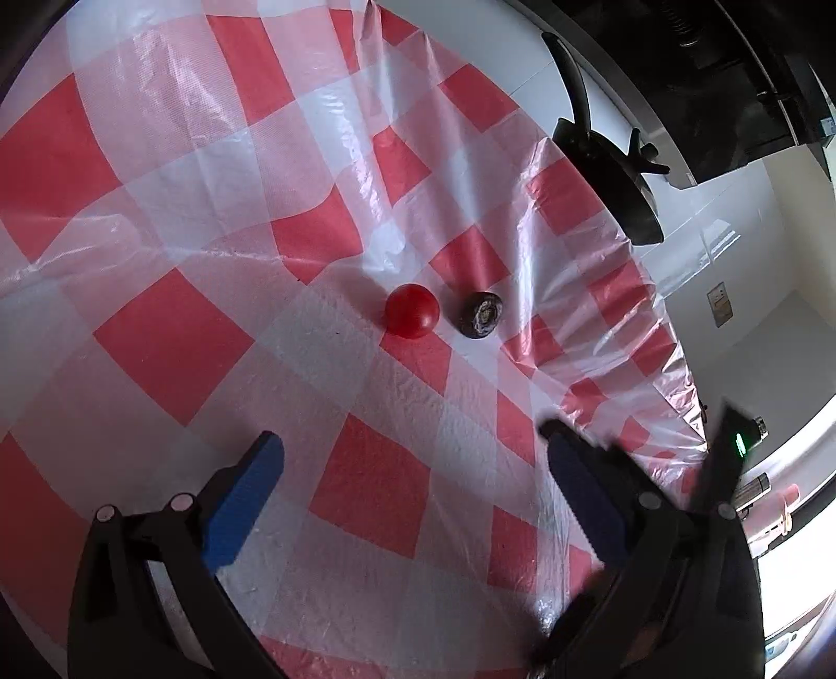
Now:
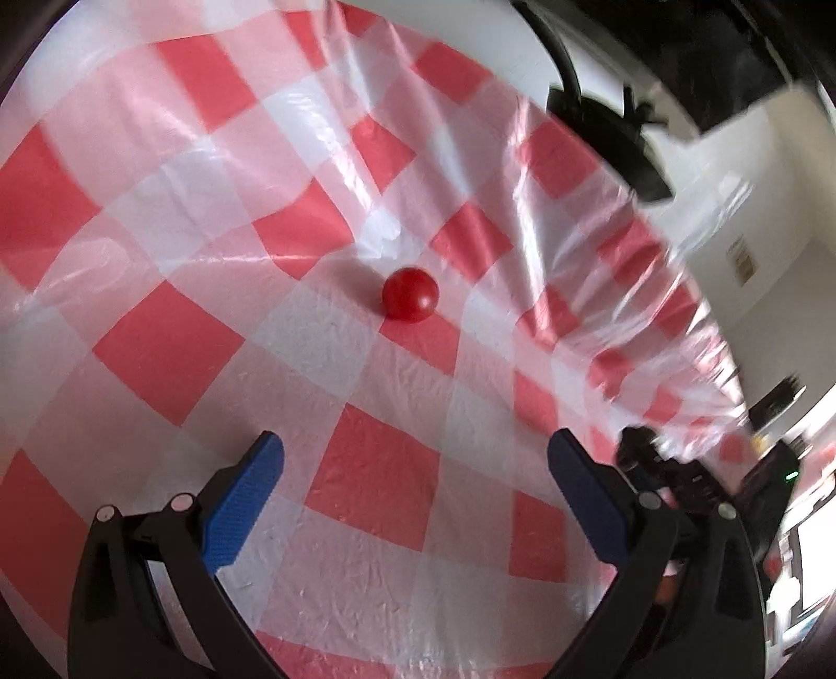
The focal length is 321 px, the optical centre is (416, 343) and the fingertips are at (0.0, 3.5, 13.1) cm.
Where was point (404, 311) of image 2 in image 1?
[407, 326]
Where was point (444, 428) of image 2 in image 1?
[435, 444]
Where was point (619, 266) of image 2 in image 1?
[607, 303]
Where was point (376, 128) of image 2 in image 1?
[396, 140]
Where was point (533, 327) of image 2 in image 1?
[516, 353]
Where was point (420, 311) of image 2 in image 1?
[422, 328]
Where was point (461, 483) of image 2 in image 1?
[449, 498]
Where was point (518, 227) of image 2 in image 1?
[517, 257]
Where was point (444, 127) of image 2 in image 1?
[462, 151]
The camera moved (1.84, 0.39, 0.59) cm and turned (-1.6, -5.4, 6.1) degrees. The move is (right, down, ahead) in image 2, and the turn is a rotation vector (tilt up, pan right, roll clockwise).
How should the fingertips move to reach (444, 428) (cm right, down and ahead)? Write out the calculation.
In image 1: (435, 444)
Lens distortion: small
Without the rotation = (435, 444) rotated by (1.6, 5.4, -6.1) degrees = (476, 431)
Shift in x = 476 − 444 = 32 px
Pixels from centre = 476 − 416 = 60 px
Depth = (focal length × move right − pixels from centre × move ahead) ÷ shift = (321 × 1.84 − 60 × 0.59) ÷ 32 = (590.64 − 35.4) ÷ 32 = 555.24 ÷ 32 = 17.4 cm
Right of the camera = (x − centre x) × depth ÷ focal length = (444 − 416) × 17.4 ÷ 321 = 1.5 cm
Down from the camera = (y − centre y) × depth ÷ focal length = (428 − 343) × 17.4 ÷ 321 = 4.6 cm
From the fingertips = (right, down, depth) − fingertips = (1.5, 4.6, 17.4) − (0.0, 3.5, 13.1) = (1.5, 1.1, 4.3) cm
Between the fingers? no
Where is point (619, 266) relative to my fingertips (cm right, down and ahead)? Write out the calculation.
In image 1: (607, 303)
Lens distortion: too large to triangulate
Depth ≈ 24.5 cm
Right of the camera ≈ 18.6 cm
Down from the camera ≈ -7.1 cm
From the fingertips = (right, down, depth) − fingertips = (18.6, -7.1, 24.5) − (0.0, 3.5, 13.1) = (18.6, -10.6, 11.4) cm
Between the fingers? no
